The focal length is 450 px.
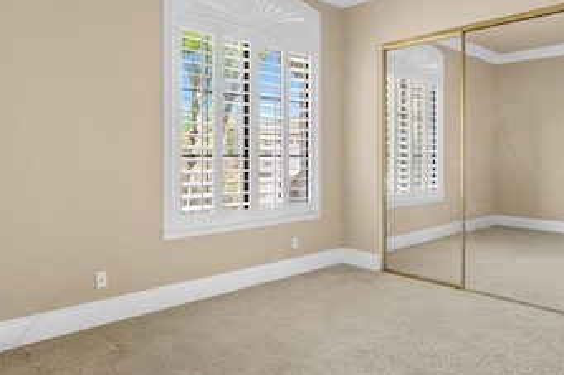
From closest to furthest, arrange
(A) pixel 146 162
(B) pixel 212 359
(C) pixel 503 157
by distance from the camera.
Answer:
(B) pixel 212 359 → (A) pixel 146 162 → (C) pixel 503 157

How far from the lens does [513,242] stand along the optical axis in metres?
3.97

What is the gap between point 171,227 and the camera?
347 cm

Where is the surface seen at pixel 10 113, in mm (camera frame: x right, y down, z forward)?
(-1639, -452, 2653)

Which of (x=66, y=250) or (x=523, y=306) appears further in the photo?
(x=523, y=306)

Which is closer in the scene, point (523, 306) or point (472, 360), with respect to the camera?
point (472, 360)

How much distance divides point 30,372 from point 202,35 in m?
2.59

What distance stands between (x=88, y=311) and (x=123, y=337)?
1.07ft

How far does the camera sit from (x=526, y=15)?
358cm

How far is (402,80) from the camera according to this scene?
4.47m

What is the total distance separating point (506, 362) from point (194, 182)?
2406 mm

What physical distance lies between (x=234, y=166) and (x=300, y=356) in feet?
5.51

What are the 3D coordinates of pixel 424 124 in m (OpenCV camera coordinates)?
(1.36, -0.61, 4.39)

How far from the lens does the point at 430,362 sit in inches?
107

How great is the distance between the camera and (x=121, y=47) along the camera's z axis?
3125 mm

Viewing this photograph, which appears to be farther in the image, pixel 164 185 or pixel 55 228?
pixel 164 185

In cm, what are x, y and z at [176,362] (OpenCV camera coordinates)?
(-61, 100, 264)

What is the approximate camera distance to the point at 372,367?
263cm

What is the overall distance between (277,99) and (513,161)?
6.89ft

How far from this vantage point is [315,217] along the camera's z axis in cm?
465

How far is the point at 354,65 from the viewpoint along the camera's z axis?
4771 mm

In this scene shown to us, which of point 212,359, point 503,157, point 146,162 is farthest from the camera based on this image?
point 503,157

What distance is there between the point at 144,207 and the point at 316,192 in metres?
1.91
